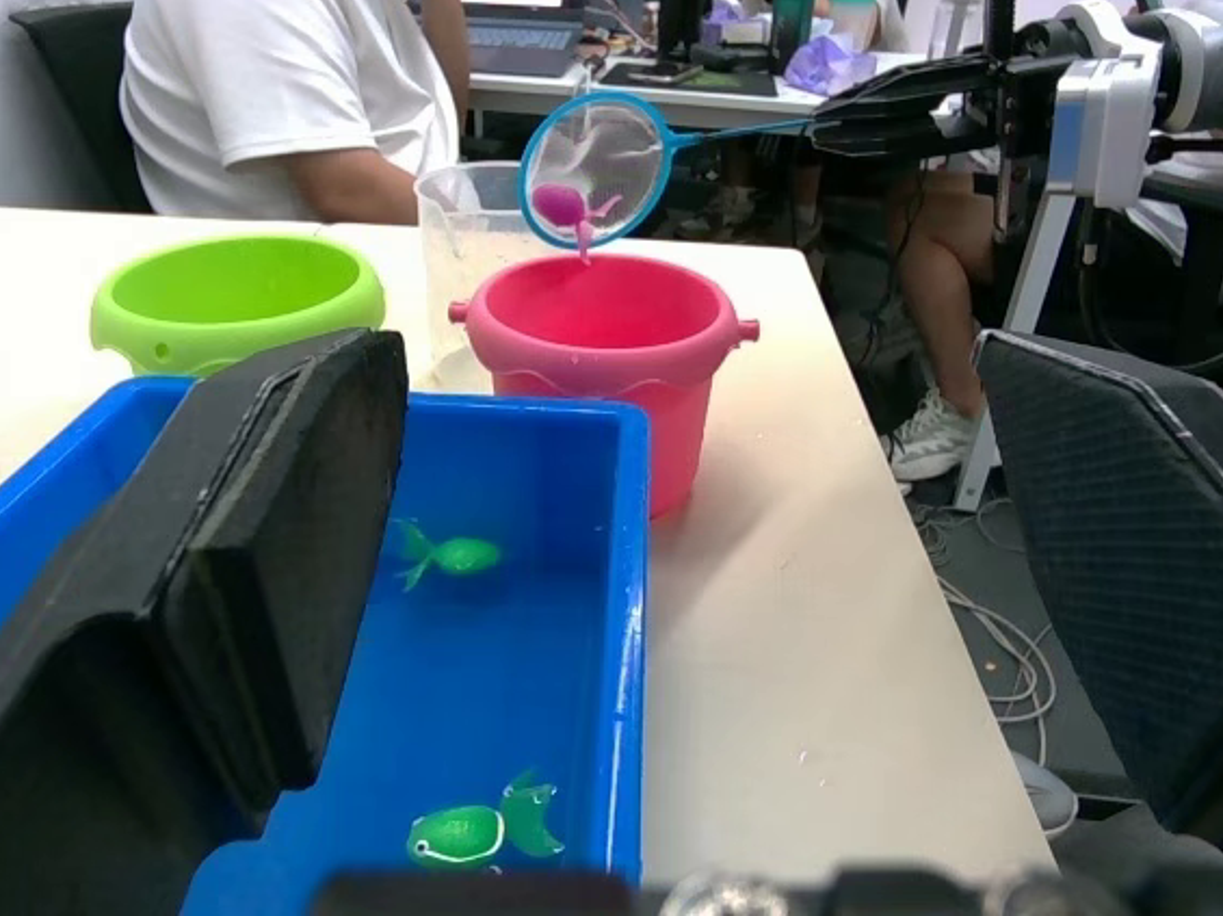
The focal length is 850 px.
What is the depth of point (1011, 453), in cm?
9.3
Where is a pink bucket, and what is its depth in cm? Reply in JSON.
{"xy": [626, 330], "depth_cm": 39.9}
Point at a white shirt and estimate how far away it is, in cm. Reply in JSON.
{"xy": [275, 44], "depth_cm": 80.8}
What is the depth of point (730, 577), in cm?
34.7
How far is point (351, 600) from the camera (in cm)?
7.8
